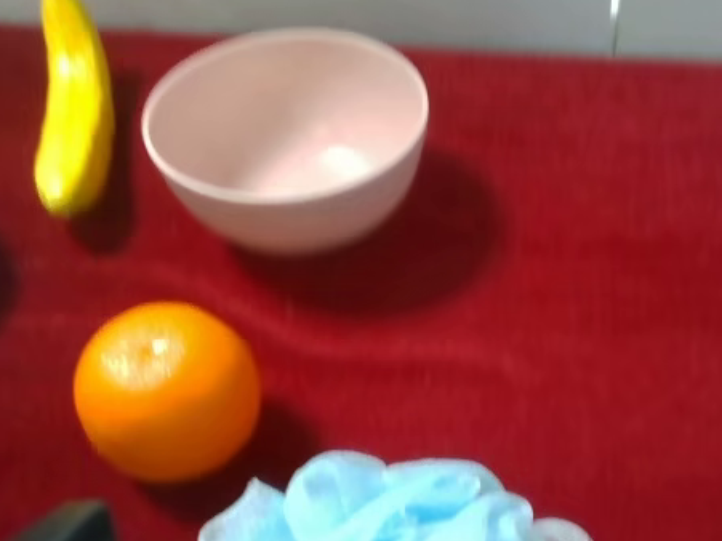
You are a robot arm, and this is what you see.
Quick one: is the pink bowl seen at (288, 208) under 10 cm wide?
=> No
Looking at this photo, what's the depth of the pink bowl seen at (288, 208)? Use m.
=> Roughly 0.471 m
